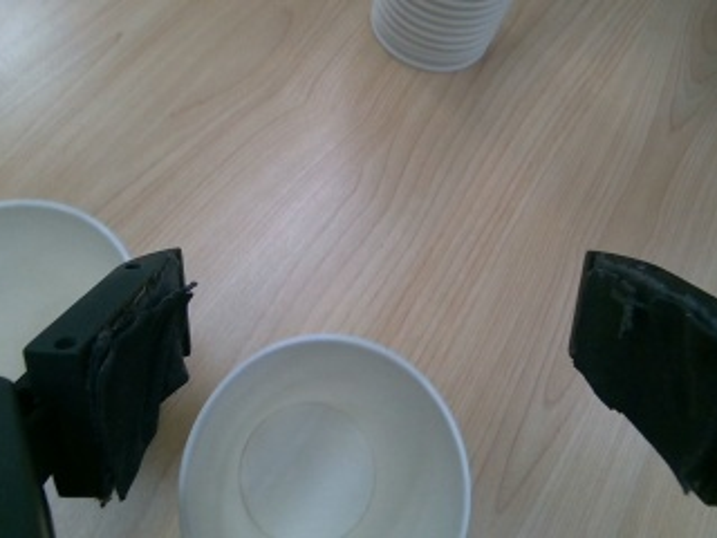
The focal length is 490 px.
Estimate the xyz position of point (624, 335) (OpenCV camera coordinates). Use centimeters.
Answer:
(4.6, 1.1, 8.7)

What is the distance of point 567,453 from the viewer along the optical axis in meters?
0.211

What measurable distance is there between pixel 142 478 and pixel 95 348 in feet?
0.470

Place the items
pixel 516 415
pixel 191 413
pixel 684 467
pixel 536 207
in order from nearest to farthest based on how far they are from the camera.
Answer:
pixel 684 467 → pixel 191 413 → pixel 516 415 → pixel 536 207

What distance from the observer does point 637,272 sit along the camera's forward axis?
86 millimetres

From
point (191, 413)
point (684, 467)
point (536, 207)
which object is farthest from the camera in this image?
point (536, 207)

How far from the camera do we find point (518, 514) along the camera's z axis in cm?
19.9

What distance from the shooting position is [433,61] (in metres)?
0.272

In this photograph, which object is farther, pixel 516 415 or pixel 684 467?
pixel 516 415

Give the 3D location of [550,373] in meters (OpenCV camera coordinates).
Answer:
(0.086, 0.047, 0.223)

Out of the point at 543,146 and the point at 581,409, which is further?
the point at 543,146

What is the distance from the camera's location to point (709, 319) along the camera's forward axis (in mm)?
74

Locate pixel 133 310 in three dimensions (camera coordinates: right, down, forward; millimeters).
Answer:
(-36, 7, 75)

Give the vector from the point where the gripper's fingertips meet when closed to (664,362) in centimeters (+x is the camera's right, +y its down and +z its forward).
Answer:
(4.5, 1.3, -3.3)

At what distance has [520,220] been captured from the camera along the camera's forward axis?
0.823 ft

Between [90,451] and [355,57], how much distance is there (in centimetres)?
25.6

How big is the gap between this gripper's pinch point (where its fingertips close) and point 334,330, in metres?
0.107

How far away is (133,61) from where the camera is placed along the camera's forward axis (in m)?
0.250

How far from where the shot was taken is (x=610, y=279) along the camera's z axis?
88mm

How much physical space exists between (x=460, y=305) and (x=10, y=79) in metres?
0.251

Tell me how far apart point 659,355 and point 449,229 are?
0.166 metres

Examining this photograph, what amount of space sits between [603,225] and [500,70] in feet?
0.351

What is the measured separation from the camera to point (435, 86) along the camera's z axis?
0.275 m

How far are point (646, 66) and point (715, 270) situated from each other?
13.4 centimetres

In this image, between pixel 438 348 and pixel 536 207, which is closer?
pixel 438 348

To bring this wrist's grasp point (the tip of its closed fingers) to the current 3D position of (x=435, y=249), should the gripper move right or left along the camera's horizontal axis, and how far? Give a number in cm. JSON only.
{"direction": "right", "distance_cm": 3.3}

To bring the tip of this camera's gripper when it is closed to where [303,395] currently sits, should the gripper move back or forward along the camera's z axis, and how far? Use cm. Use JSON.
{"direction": "forward", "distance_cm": 9.0}
